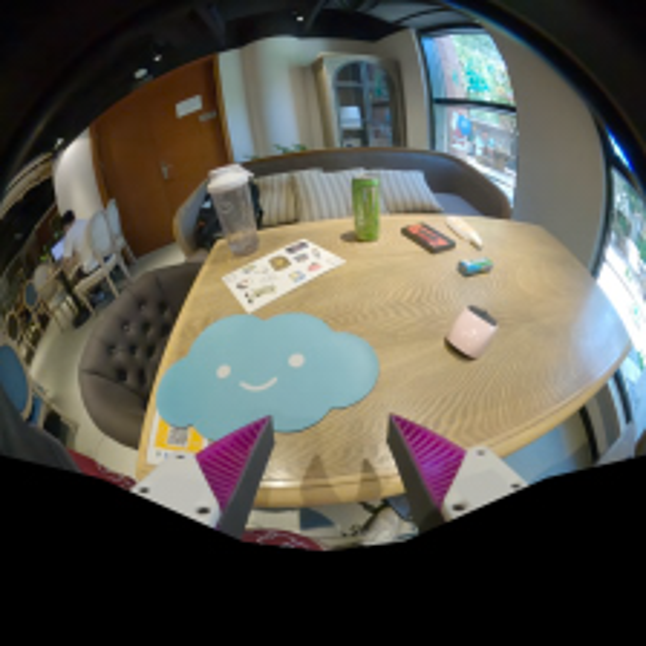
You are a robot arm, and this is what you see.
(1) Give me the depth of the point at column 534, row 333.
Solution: From the look of it, the point at column 534, row 333 is 12.2 inches from the camera.
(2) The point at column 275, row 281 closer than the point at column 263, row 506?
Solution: no
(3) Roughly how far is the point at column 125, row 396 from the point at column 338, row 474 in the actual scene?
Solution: A string stretched from the point at column 125, row 396 to the point at column 338, row 474 would measure 22.8 inches.
